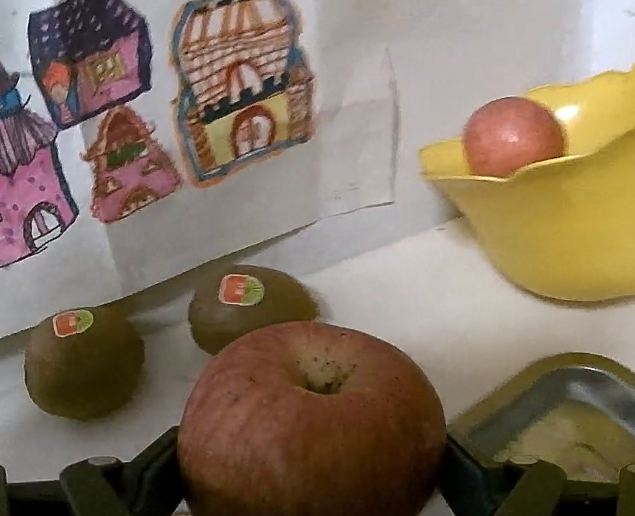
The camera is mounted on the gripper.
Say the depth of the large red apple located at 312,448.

4.0 inches.

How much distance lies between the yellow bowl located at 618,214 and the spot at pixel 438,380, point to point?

4.7 inches.

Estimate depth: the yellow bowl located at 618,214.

8.3 inches.

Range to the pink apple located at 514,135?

11.9 inches.

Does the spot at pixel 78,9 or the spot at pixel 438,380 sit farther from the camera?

The spot at pixel 438,380.

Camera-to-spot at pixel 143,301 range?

12.0 inches.

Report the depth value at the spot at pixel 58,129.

9.3 inches.

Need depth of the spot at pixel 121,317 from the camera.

10.6 inches.

